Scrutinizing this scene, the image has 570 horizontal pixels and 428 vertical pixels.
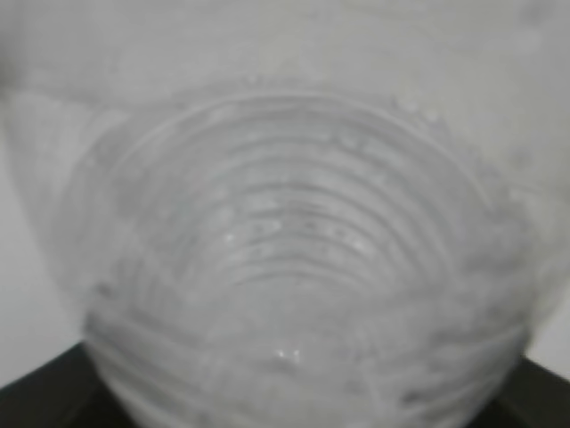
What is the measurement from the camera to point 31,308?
0.287 m

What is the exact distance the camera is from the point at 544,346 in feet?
0.965

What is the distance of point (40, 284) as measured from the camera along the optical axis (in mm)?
301

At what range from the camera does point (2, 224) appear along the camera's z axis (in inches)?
13.29

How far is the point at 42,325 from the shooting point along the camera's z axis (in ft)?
0.914

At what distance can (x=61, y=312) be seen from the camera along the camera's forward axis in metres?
0.287
